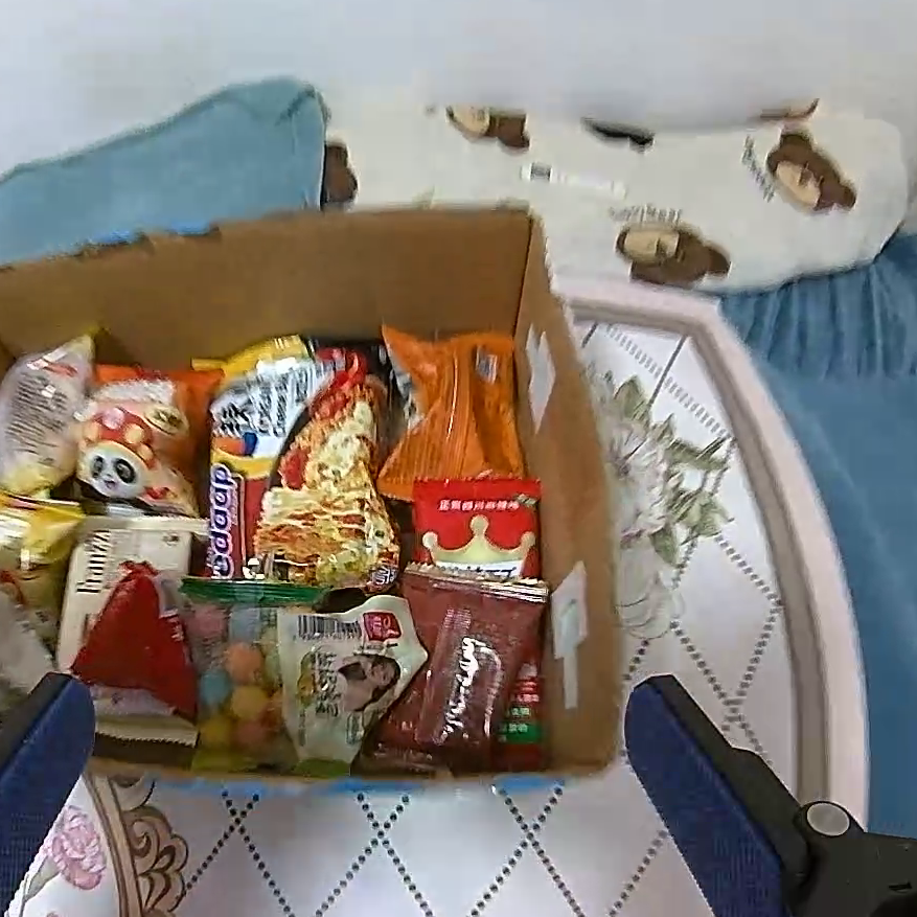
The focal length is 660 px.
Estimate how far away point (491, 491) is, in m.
0.291
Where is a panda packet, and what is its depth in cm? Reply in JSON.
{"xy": [143, 423], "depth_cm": 31.1}
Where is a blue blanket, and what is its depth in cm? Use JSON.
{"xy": [887, 362], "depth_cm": 68.7}
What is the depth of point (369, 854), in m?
0.247
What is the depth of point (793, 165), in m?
0.719
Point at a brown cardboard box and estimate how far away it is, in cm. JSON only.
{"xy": [434, 273], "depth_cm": 30.3}
